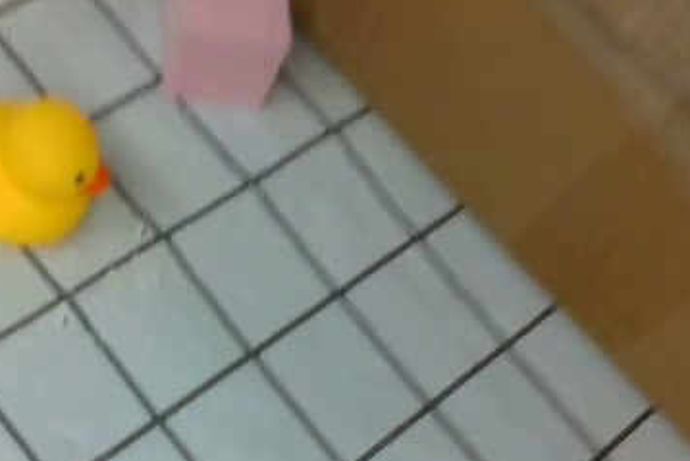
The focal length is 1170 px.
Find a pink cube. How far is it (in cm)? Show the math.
Position in the image: (226, 14)
Edge pixels: (167, 17), (291, 32)
Span in pixels = sqrt((291 - 167)^2 + (32 - 17)^2) = 125 px
Actual span ≈ 4.1 cm
Distance from the camera = focal length * actual span / span in pixels = 1170 * 4.1 / 125 = 38.4 cm
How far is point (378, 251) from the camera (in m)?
0.400
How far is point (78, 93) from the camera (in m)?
0.390
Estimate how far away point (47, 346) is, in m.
0.354
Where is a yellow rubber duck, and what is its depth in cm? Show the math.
Position in the image: (20, 172)
Edge pixels: (18, 102), (25, 244)
Span in pixels = sqrt((25 - 18)^2 + (244 - 102)^2) = 142 px
Actual span ≈ 4.2 cm
Distance from the camera = focal length * actual span / span in pixels = 1170 * 4.2 / 142 = 34.6 cm
